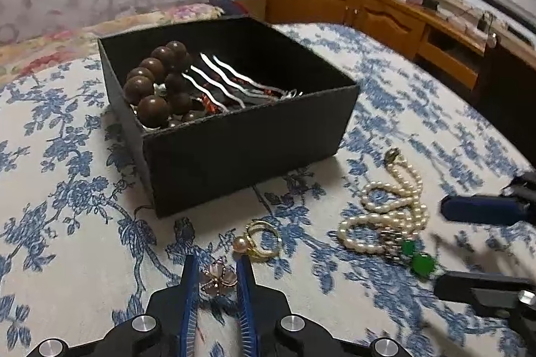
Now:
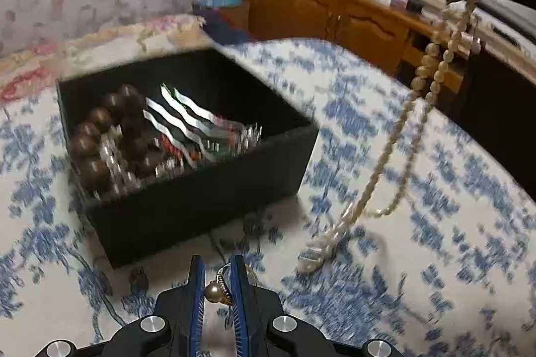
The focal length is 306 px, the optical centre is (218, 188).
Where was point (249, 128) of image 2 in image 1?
[288, 93]
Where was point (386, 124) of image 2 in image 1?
[411, 103]
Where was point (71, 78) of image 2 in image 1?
[113, 37]
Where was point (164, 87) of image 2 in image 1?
[203, 54]
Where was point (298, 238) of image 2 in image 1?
[340, 196]
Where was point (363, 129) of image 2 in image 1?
[391, 105]
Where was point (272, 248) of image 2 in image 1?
[316, 203]
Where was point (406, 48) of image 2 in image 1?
[421, 43]
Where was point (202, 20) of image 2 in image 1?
[220, 10]
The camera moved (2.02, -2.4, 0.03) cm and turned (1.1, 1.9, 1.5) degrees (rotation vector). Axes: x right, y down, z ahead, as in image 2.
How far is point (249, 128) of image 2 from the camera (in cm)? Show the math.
Match in image 1: (288, 93)
Lens distortion: too large to triangulate
Depth ≈ 21.4 cm
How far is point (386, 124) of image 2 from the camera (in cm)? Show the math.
Match in image 1: (411, 103)
Lens distortion: too large to triangulate
Depth ≈ 27.5 cm
